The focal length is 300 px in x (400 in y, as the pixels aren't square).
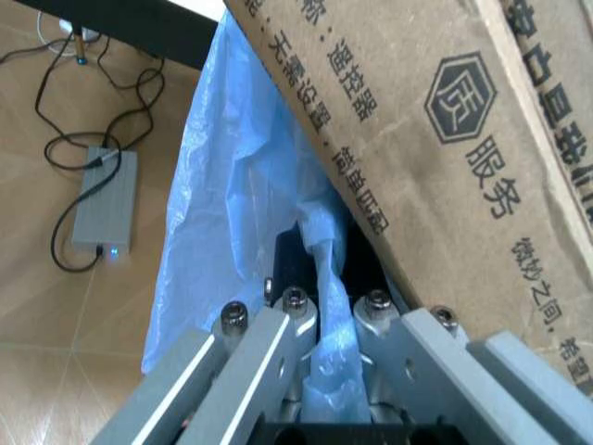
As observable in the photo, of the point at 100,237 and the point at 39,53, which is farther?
the point at 39,53

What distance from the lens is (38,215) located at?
2.639 ft

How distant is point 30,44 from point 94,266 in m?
0.672

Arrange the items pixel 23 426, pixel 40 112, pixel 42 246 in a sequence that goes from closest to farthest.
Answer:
pixel 23 426 → pixel 42 246 → pixel 40 112

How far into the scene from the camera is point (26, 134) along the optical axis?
2.892 feet

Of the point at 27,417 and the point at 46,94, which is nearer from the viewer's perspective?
the point at 27,417

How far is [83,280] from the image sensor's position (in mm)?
780

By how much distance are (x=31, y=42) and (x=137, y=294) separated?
0.788 metres

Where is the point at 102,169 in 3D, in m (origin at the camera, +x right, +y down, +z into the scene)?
(-0.558, -0.120, 0.877)

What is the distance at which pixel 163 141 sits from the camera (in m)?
1.037

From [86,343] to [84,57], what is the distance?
0.764 metres

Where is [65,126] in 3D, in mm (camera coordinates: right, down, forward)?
(-710, -228, 933)

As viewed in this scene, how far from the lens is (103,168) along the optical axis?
2.885ft

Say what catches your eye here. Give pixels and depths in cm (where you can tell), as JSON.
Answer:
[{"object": "power adapter", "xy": [102, 208], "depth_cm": 83.6}, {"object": "cardboard", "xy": [445, 139]}]

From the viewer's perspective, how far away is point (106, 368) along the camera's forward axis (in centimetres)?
72.0

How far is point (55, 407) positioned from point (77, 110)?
0.679 metres

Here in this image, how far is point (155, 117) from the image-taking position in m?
1.066

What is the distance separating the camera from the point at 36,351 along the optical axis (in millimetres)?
689
